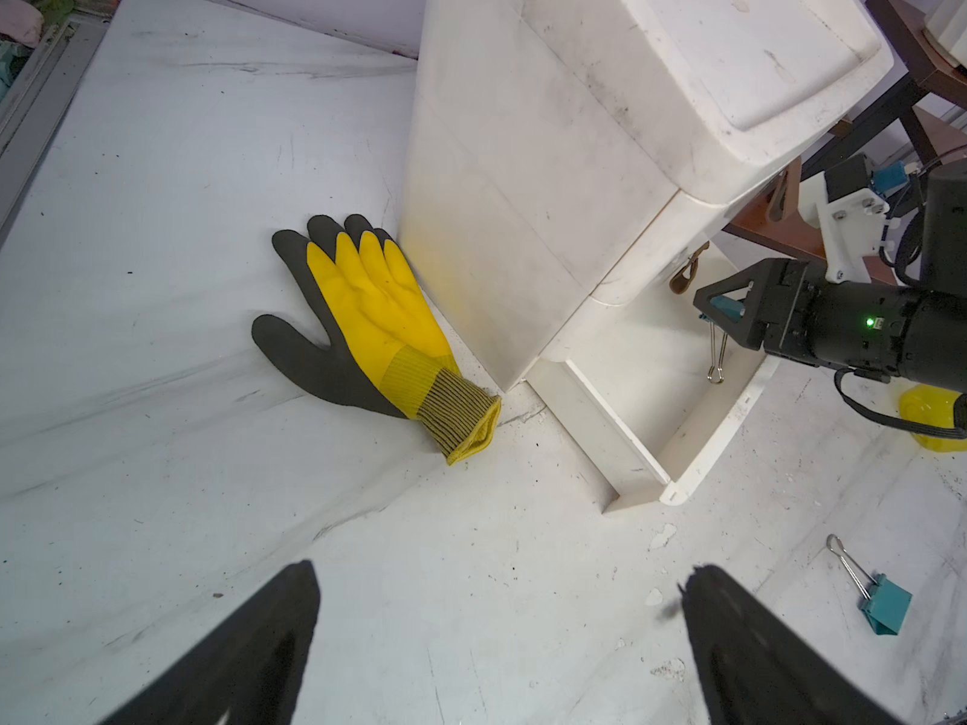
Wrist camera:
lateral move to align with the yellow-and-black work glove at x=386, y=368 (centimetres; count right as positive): -9.3
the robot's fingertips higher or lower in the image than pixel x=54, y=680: higher
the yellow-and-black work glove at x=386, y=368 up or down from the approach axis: down
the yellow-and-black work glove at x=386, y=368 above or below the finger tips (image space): above
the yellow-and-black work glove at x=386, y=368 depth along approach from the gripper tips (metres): 0.211
